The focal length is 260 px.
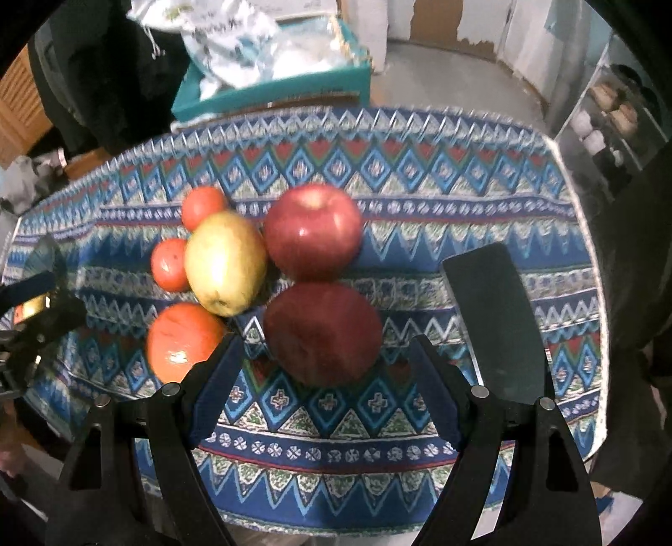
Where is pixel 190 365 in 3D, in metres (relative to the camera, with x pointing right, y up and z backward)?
(-0.088, -0.061, -0.146)

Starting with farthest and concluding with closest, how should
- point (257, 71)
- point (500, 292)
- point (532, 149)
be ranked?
point (257, 71) → point (532, 149) → point (500, 292)

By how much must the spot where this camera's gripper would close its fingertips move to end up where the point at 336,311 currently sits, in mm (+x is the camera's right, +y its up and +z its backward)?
(5, 14, -14)

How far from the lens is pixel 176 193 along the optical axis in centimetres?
24.7

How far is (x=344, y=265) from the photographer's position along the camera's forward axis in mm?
174

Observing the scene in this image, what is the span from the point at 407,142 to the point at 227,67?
390 mm

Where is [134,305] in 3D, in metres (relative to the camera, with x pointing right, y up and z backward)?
(-0.192, -0.033, -0.209)

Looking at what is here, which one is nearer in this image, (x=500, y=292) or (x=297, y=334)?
(x=297, y=334)

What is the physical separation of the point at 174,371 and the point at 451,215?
262mm

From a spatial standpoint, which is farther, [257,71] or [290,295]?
[257,71]

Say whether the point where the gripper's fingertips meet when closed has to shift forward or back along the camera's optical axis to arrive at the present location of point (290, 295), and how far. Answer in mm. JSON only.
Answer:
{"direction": "forward", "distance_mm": 22}

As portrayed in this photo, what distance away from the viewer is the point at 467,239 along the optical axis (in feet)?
0.693

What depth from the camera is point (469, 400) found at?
0.066 metres

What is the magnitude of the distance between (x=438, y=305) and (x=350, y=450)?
5.24 inches

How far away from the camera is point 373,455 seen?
0.152m

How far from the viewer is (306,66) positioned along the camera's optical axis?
0.346 m

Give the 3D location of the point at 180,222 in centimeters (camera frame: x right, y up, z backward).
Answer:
(-15.1, 5.1, -23.8)

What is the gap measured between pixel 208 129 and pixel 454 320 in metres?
0.328

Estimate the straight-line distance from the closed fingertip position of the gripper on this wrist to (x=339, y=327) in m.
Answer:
0.014

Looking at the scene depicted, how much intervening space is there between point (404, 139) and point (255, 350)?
0.243 m

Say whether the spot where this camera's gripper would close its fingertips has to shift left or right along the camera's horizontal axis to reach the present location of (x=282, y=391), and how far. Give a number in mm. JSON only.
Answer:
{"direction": "left", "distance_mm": 34}

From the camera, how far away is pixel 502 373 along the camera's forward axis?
162 millimetres

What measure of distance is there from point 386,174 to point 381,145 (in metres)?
0.033

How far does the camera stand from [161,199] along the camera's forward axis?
0.245 metres

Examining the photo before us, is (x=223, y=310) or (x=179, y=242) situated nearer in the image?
(x=223, y=310)

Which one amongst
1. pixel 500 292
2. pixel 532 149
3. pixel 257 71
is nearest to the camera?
pixel 500 292

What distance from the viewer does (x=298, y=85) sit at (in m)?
0.339
